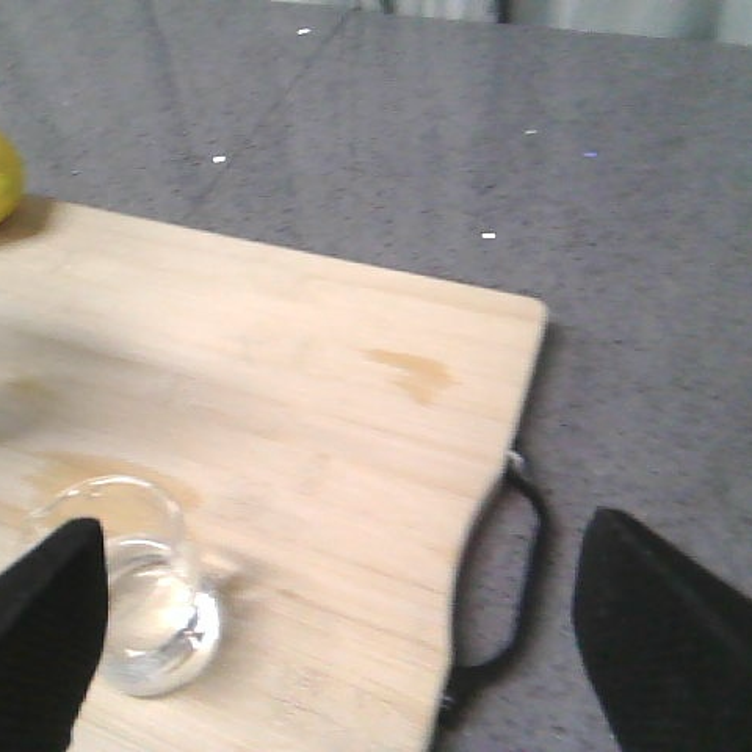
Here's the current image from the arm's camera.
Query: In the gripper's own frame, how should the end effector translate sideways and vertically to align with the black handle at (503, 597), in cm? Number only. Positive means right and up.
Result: +5.6, -10.9
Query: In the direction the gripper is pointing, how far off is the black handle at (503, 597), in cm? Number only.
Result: 13.3
